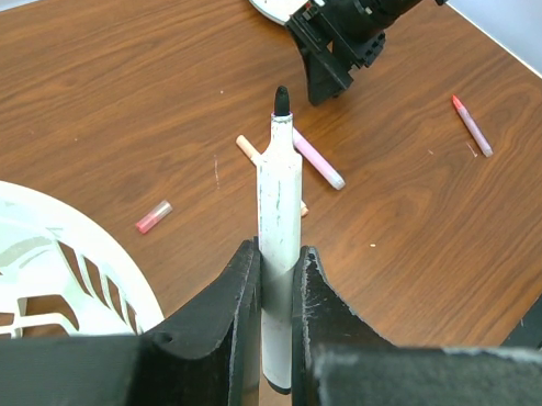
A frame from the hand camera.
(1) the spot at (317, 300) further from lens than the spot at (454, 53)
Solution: no
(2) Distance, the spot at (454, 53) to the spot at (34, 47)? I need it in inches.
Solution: 23.5 inches
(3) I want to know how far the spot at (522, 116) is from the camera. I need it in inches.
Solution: 23.3 inches
